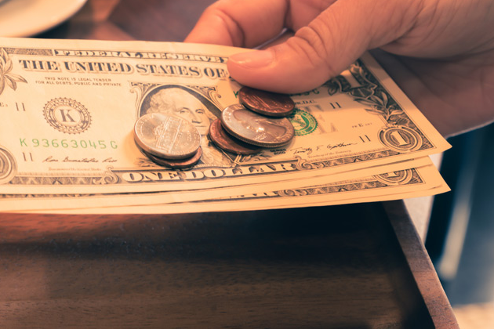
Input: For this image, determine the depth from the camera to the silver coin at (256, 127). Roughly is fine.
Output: Around 0.33 m.
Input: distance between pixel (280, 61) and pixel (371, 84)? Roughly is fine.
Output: Around 0.04 m.
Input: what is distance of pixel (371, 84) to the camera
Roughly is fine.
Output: Around 0.36 m.
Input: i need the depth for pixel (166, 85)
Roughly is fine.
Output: Around 0.35 m.
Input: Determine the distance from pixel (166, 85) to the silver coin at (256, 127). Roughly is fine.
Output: Around 0.04 m.
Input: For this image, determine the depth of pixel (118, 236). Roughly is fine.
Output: Around 0.31 m.
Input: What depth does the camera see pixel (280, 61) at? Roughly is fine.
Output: Around 0.34 m.
